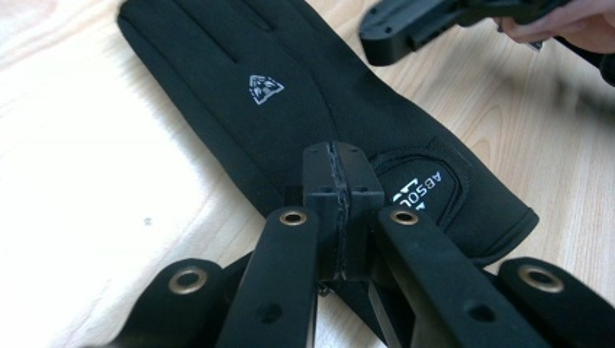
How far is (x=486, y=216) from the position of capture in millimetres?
124

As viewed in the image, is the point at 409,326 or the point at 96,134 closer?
the point at 409,326

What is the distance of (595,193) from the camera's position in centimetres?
21.5

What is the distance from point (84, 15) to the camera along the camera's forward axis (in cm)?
16.5

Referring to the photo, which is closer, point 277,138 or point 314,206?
point 314,206

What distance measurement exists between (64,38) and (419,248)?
0.623ft

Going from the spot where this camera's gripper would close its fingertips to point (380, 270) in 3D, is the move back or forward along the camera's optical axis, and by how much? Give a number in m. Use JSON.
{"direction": "back", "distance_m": 0.032}

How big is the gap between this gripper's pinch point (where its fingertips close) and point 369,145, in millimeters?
30

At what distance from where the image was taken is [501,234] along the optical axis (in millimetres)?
122

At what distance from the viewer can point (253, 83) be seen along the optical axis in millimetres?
144

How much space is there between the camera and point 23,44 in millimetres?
148

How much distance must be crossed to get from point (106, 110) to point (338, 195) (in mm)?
124

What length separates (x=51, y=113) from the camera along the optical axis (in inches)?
5.41

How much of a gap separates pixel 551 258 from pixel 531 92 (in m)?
0.141

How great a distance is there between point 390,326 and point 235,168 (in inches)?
3.16

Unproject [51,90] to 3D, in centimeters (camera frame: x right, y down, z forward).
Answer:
(-11.7, -3.8, 14.2)

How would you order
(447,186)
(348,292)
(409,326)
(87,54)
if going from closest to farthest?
(409,326)
(348,292)
(447,186)
(87,54)

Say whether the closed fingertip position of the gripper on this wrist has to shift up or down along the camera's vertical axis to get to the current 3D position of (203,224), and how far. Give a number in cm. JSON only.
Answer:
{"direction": "down", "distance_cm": 1.9}

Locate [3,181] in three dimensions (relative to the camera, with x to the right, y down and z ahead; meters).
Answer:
(-0.117, 0.003, 0.121)

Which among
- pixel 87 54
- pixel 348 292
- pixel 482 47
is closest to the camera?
pixel 348 292

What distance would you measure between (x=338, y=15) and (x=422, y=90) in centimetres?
8.0

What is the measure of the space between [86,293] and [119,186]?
0.043 metres

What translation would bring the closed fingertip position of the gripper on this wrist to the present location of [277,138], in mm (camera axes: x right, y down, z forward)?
(-22, -16, 16)

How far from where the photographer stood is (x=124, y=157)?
0.138 meters

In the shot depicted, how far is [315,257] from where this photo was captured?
0.063 metres

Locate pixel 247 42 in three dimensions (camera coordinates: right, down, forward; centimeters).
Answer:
(-2.9, -6.4, 15.3)
